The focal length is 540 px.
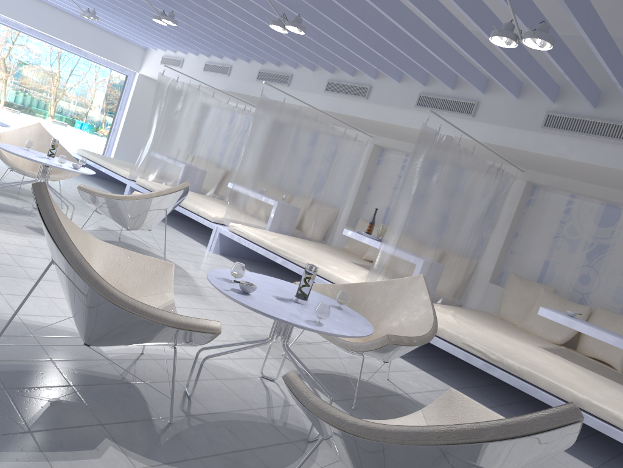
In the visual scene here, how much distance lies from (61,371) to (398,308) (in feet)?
6.66

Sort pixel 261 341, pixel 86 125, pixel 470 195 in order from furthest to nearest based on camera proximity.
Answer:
pixel 86 125
pixel 470 195
pixel 261 341

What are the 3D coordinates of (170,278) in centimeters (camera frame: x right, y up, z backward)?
(-71, -22, -270)

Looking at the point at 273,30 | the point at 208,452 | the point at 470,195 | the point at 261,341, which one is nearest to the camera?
the point at 208,452

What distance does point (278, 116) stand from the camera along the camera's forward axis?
20.3 ft

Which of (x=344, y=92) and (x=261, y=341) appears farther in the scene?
(x=344, y=92)

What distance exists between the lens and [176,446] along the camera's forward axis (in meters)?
2.00

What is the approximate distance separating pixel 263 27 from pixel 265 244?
234 cm

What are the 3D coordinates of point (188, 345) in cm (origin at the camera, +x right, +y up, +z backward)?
(-49, -45, -216)

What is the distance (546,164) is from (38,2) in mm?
8029

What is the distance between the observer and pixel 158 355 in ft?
9.07

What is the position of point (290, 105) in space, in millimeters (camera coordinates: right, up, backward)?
(-285, 1740, -7330)

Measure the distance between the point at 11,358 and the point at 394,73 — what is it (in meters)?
4.78

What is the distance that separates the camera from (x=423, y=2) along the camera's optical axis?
3.73 m

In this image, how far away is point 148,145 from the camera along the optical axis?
299 inches

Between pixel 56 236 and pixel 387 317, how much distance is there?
2165 millimetres

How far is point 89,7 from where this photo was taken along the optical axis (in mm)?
7810

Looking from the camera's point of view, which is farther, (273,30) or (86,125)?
(86,125)

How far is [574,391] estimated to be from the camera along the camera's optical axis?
3.39 m

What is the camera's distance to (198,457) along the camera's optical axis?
198cm

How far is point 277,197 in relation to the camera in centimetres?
657

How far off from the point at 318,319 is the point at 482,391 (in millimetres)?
2398

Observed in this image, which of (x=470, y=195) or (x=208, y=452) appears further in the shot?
(x=470, y=195)
